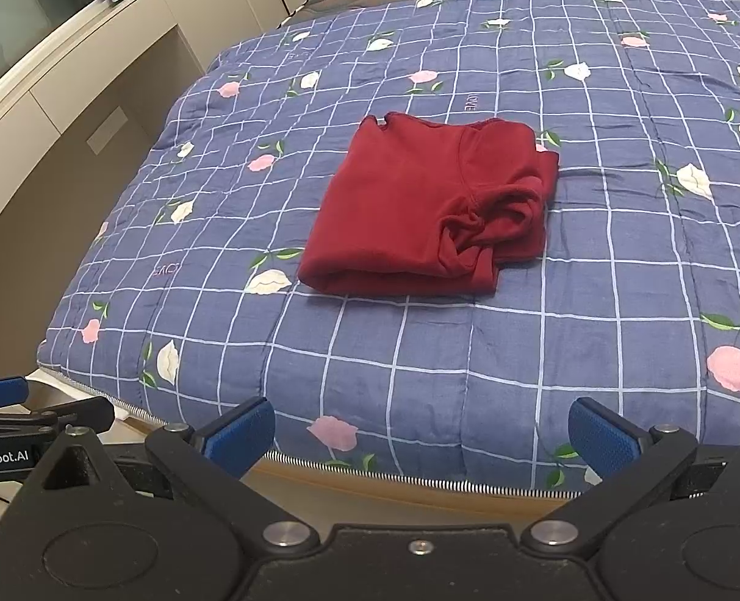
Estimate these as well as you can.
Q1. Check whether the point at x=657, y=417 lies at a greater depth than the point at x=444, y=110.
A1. no

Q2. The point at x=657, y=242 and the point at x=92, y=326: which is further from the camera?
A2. point at x=92, y=326

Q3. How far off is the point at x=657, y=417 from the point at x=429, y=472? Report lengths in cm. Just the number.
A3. 21.0

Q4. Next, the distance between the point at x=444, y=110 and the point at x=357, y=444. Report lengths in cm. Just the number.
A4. 48.2

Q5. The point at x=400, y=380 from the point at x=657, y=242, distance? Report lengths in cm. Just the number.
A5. 28.7

